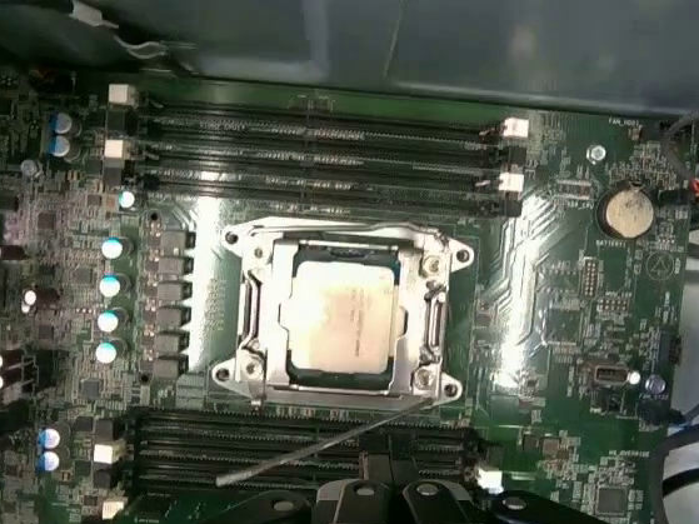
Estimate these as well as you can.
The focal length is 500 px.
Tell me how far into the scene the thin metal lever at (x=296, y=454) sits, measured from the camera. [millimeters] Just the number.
201

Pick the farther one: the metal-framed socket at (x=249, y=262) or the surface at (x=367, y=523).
metal-framed socket at (x=249, y=262)

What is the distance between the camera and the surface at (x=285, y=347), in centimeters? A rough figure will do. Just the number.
20

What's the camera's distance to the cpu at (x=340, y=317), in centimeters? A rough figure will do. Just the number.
20

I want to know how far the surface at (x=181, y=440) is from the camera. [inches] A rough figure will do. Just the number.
8

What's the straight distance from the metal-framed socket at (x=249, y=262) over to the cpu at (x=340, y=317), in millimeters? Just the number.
43

